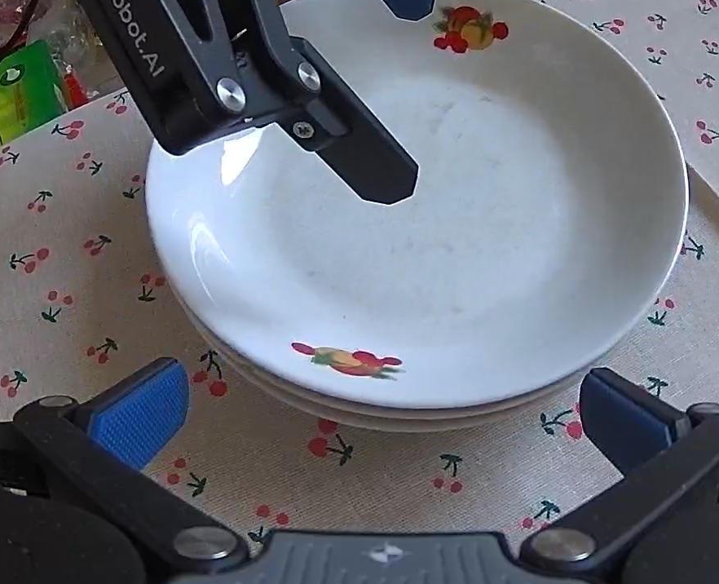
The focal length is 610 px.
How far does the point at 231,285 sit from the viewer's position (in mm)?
182

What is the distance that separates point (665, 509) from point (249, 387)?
156mm

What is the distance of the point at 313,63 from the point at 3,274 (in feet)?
0.580

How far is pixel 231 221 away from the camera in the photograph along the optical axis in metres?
0.203

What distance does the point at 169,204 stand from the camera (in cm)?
18.4

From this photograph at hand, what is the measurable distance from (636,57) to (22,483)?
30.3 centimetres

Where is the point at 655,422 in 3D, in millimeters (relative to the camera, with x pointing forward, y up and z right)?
(94, -23, 50)

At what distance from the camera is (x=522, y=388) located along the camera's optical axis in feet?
0.416

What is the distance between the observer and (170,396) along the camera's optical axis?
11.6cm

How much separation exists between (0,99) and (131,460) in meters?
0.659

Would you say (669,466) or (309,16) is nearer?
(669,466)

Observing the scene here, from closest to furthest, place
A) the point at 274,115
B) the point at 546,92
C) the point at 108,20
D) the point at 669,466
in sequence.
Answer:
the point at 669,466, the point at 108,20, the point at 274,115, the point at 546,92

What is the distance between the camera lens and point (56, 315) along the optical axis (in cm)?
21.8

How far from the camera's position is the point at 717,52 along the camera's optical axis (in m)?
0.265

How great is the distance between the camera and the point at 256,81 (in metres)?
0.118

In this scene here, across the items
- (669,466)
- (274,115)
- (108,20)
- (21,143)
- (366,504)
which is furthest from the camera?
(21,143)

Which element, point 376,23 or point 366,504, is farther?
point 376,23

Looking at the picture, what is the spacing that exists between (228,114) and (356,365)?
0.298 ft

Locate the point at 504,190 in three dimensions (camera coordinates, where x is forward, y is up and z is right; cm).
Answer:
(20.9, 3.6, 5.1)

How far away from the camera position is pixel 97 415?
9.4 cm

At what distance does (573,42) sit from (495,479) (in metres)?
0.155

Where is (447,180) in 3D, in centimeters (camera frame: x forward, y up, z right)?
(21.4, 4.0, 3.2)

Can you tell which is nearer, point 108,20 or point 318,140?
point 108,20
